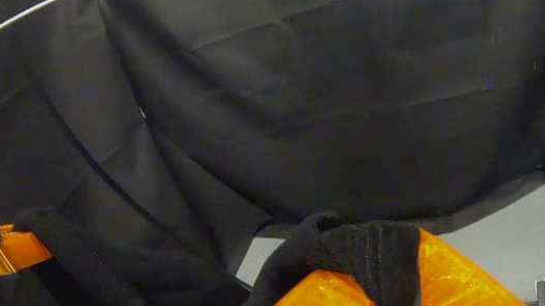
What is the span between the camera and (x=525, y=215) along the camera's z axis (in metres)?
0.89

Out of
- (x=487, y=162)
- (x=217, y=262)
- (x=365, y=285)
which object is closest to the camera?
(x=365, y=285)

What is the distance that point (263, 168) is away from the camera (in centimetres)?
109.9

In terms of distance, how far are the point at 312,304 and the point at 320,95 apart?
2.820 ft

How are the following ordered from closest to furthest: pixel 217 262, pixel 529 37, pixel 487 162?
pixel 529 37, pixel 487 162, pixel 217 262

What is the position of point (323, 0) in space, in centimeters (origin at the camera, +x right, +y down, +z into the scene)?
(11.1, -44.3, 77.4)

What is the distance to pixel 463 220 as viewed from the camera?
40.34 inches

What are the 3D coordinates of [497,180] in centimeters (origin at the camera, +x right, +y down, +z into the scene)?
(75.9, 14.3, 96.8)

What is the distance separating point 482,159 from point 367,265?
1.00m

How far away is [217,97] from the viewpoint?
0.99 m

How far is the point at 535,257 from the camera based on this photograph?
0.77 m

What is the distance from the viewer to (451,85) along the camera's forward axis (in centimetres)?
77.3

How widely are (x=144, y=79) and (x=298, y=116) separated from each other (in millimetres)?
539

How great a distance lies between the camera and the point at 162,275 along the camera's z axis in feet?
3.28

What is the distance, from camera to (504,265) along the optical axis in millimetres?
813

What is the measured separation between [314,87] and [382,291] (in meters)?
0.85

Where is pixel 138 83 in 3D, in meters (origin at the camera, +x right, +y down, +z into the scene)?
(-0.473, -0.226, 1.051)

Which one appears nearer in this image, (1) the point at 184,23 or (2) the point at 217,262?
(1) the point at 184,23

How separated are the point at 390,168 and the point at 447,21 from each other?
533 millimetres

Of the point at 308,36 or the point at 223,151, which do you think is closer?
the point at 308,36

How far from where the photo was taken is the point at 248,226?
133.4 centimetres

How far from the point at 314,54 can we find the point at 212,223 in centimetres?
79.2

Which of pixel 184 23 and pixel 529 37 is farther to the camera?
pixel 184 23
